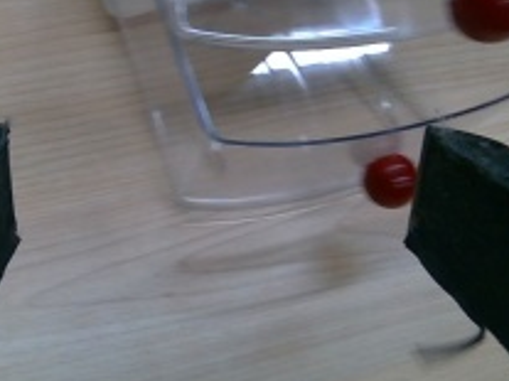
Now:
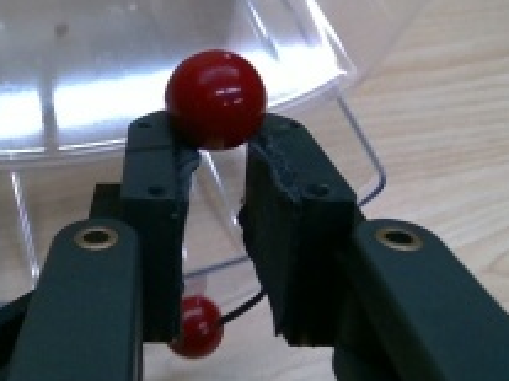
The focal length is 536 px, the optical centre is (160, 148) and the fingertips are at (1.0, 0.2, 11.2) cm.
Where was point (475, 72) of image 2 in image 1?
out of view
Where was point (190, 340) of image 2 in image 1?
[387, 192]
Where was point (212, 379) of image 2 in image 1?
[365, 236]
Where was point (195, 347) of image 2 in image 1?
[392, 198]
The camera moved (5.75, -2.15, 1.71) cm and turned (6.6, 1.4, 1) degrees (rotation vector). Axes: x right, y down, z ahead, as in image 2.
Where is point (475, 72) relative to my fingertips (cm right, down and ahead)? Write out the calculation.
In image 1: out of view, so can't triangulate
Depth ≈ 28.7 cm
Right of the camera ≈ 17.1 cm
Down from the camera ≈ -4.1 cm
Offset = (right, down, depth) - fingertips = (17.1, -4.1, 28.7) - (1.0, 0.2, 11.2) = (16.1, -4.3, 17.5) cm
Between the fingers? no
